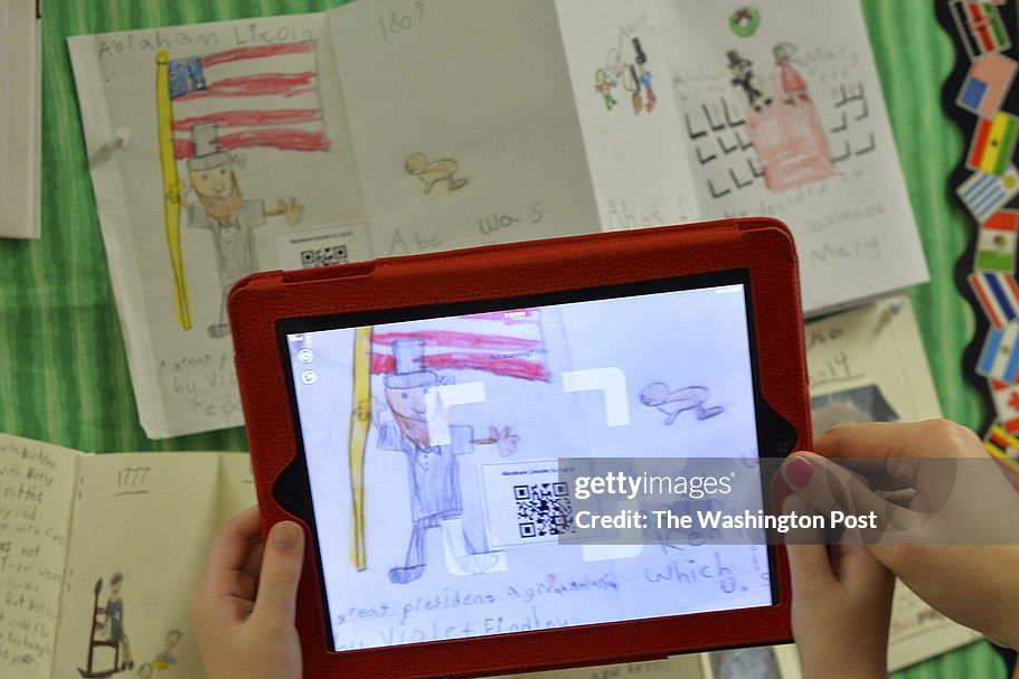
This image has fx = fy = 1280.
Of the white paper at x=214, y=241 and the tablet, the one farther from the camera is the white paper.
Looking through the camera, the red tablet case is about 18.6in away.
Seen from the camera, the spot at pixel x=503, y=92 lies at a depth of 24.1in.
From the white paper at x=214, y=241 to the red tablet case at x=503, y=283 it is 7.8in.
